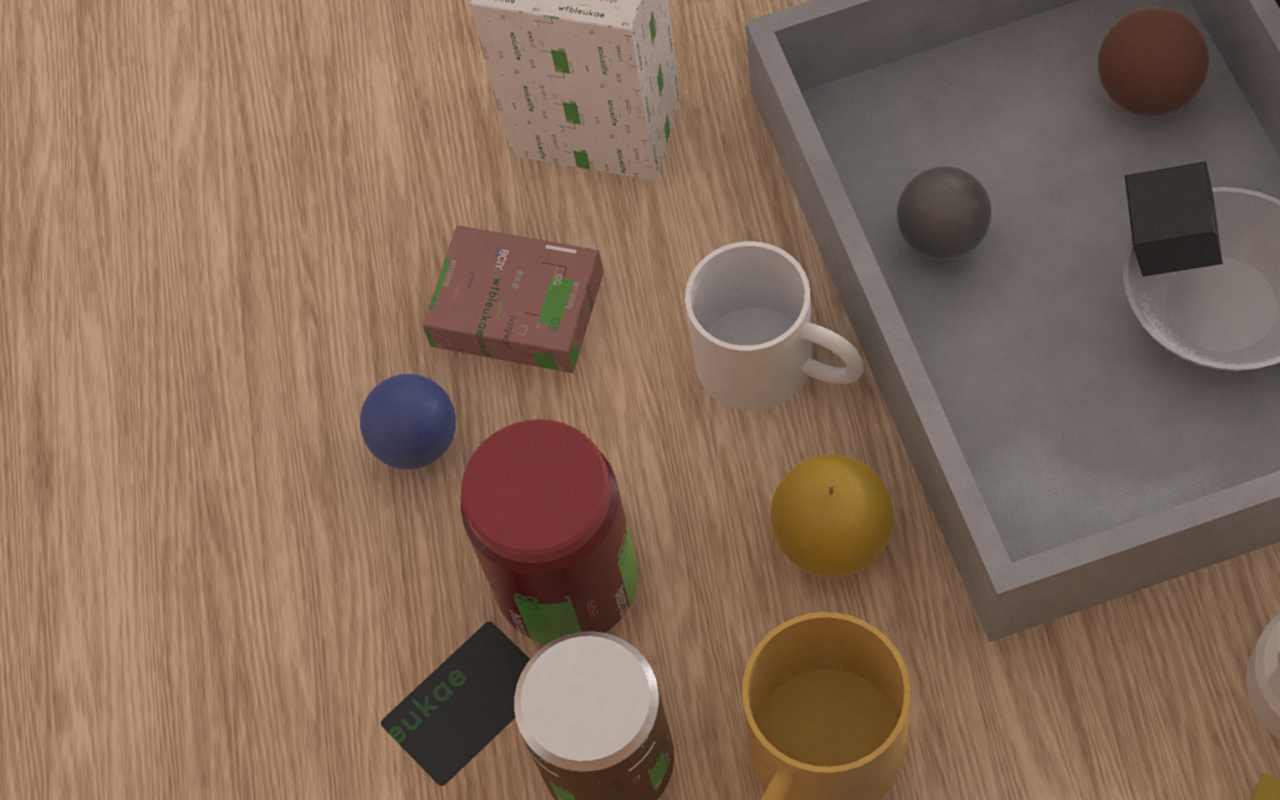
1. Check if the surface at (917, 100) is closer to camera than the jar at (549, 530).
No
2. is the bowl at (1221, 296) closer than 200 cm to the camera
Yes
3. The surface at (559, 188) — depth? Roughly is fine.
Looks like 131 cm.
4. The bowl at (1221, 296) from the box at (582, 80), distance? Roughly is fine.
Close to 40 cm.
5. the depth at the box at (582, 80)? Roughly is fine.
I'd estimate 122 cm.
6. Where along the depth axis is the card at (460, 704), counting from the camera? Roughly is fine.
Around 116 cm.
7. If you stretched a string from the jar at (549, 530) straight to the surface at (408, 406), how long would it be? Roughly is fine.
Around 17 cm.
